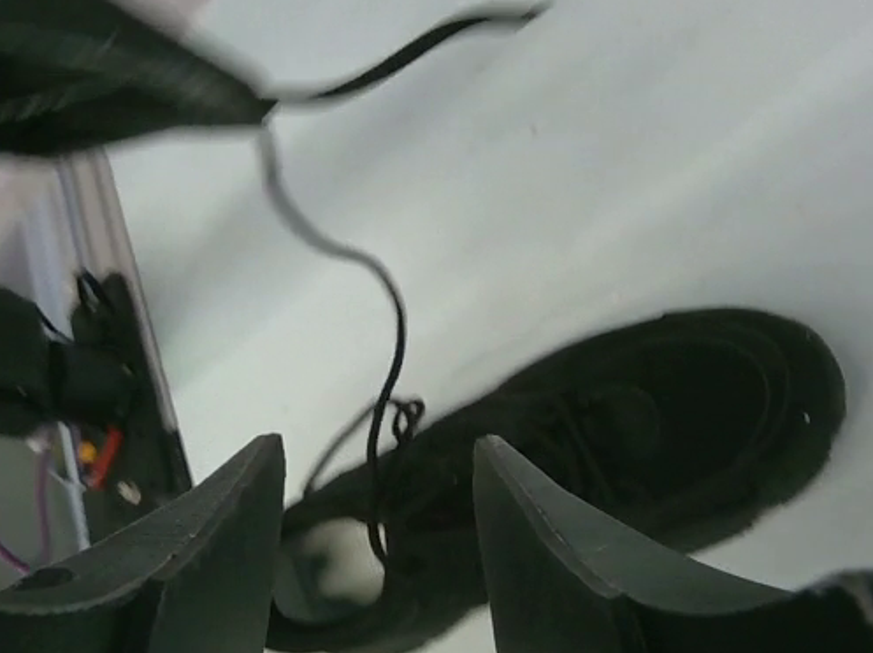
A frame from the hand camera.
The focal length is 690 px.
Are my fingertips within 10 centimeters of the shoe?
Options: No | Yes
No

